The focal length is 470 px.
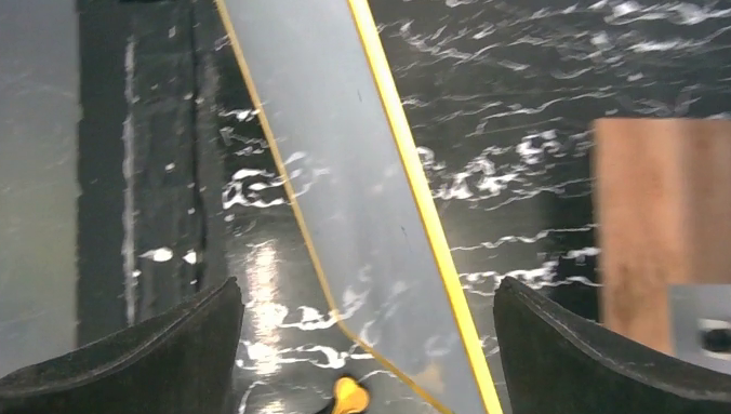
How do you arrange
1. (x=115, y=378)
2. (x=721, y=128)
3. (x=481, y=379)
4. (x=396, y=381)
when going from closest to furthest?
(x=115, y=378) → (x=481, y=379) → (x=396, y=381) → (x=721, y=128)

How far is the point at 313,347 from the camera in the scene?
0.456m

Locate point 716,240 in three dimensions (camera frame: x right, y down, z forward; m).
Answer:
(0.353, 0.034, 0.460)

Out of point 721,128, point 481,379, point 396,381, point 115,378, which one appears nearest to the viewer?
point 115,378

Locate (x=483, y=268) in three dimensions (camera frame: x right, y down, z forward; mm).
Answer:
(119, 62, 469)

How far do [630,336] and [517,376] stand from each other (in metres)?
0.395

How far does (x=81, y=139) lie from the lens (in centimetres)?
49.3

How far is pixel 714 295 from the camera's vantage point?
17.62 inches

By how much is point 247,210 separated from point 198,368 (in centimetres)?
38.1

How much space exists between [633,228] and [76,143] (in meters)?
0.578

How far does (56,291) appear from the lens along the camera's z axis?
46.6 centimetres

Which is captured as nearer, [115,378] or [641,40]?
[115,378]

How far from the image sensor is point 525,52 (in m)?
0.509

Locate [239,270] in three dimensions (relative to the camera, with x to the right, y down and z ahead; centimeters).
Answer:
(-12.6, 6.4, 47.0)

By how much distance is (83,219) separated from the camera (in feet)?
1.569

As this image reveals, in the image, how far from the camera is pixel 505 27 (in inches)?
20.26

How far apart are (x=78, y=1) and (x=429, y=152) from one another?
1.369ft

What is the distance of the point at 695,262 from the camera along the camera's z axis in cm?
45.6

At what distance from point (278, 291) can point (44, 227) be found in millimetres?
247

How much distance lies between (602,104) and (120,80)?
1.688ft

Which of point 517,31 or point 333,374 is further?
point 517,31

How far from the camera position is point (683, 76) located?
0.504m

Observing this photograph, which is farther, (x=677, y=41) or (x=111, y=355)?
(x=677, y=41)
